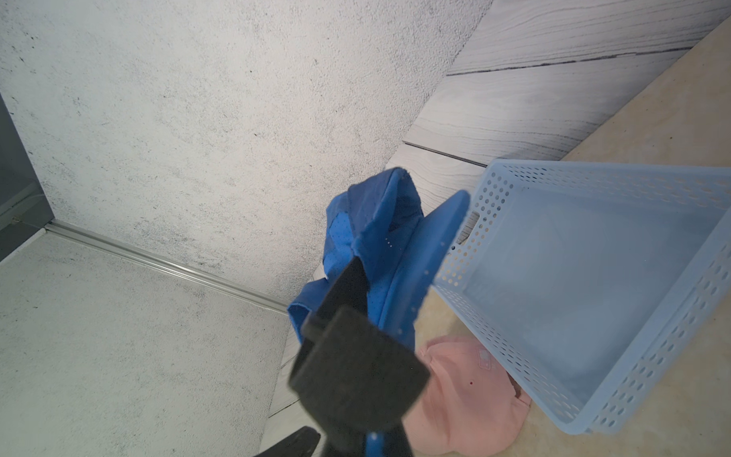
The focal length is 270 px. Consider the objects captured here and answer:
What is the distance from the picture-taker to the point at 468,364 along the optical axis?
364 millimetres

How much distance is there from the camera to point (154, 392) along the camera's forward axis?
631 millimetres

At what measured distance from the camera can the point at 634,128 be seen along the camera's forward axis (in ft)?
1.21

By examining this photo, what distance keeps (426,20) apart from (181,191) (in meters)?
0.59

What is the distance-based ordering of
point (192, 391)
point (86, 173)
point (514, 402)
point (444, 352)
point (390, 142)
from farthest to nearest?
point (192, 391), point (86, 173), point (390, 142), point (444, 352), point (514, 402)

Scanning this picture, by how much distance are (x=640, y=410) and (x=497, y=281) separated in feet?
0.76

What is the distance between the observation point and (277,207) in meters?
0.64

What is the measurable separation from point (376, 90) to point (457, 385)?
1.453ft

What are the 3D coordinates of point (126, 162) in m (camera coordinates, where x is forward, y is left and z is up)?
(0.583, 0.510, 0.130)

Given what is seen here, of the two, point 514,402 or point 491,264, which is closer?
point 514,402

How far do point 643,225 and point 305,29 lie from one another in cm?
50.3

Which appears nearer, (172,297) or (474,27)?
(474,27)

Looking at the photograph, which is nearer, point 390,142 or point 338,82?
point 338,82

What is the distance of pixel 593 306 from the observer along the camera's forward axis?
324mm

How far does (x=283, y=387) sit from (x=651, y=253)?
2.683ft

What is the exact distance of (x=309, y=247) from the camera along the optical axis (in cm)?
72.1

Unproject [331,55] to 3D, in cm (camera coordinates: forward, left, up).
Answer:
(43.5, 5.4, 25.2)

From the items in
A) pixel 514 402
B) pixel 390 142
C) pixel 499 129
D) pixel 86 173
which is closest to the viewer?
pixel 514 402

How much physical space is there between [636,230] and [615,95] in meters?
0.20

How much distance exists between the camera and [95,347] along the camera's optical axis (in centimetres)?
62.8

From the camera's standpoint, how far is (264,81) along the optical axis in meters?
0.46

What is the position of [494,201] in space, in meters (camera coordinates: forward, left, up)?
(0.492, -0.234, 0.044)

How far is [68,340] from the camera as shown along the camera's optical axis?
0.61 m
